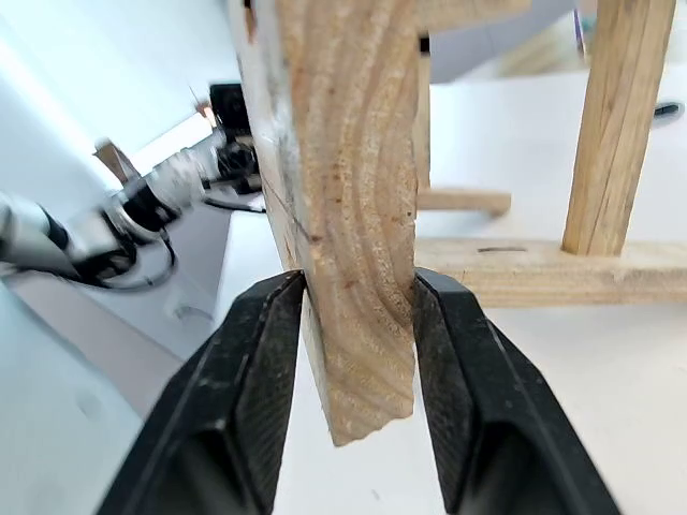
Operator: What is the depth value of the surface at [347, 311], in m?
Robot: Estimated at 0.092 m.
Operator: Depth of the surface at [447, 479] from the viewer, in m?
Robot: I'd say 0.066 m.
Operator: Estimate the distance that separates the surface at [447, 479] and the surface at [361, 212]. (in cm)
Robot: I get 6.2 cm.
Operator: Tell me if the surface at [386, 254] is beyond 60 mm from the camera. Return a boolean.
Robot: true
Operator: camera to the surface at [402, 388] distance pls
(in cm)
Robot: That's 11.1 cm.
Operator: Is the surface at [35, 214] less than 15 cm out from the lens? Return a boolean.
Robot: false
